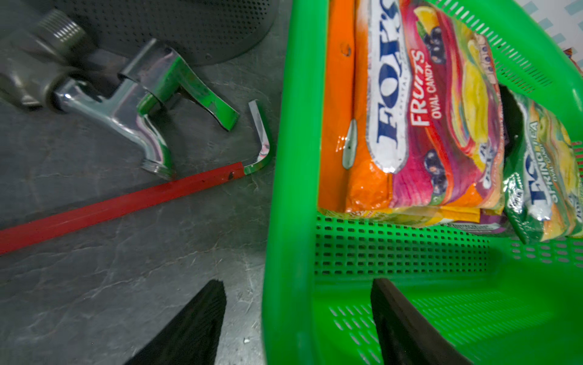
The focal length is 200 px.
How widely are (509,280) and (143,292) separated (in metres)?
0.364

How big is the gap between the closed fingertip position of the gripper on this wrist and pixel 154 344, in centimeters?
5.5

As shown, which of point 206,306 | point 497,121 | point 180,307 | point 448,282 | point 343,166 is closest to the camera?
point 206,306

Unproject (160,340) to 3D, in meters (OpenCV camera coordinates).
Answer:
(-0.040, 0.046, 0.061)

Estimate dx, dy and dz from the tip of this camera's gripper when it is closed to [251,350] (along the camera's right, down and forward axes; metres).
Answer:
(-0.029, 0.060, 0.044)

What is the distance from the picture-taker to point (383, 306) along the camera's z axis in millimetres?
83

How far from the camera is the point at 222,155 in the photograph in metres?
0.152

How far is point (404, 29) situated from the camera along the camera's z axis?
125 millimetres

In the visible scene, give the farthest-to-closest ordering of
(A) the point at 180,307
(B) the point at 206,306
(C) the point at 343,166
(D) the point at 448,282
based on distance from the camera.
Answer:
(D) the point at 448,282 > (A) the point at 180,307 > (C) the point at 343,166 > (B) the point at 206,306

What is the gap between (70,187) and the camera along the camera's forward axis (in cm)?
11.5

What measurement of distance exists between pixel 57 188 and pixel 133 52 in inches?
3.53

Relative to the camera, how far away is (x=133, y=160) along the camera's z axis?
0.129 meters

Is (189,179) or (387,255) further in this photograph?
(387,255)

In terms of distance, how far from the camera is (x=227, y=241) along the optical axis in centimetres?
14.4

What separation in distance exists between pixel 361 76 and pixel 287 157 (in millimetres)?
65

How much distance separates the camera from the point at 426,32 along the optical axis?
13.2cm

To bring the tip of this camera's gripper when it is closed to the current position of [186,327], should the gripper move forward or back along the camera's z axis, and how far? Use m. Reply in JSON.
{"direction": "back", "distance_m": 0.029}

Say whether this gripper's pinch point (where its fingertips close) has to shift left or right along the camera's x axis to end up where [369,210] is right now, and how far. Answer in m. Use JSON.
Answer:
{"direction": "right", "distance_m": 0.039}

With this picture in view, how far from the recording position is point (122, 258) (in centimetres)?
11.9

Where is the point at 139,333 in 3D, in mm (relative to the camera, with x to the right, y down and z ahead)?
(-89, 84, 117)

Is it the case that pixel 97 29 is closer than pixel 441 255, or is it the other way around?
pixel 97 29

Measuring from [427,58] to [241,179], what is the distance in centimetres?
14.6

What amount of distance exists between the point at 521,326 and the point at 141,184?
1.020ft

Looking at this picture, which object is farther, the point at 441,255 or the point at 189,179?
the point at 441,255

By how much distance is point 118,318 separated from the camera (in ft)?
0.376

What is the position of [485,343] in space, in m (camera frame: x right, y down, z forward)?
(0.130, 0.106, 0.139)

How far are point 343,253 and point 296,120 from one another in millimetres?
133
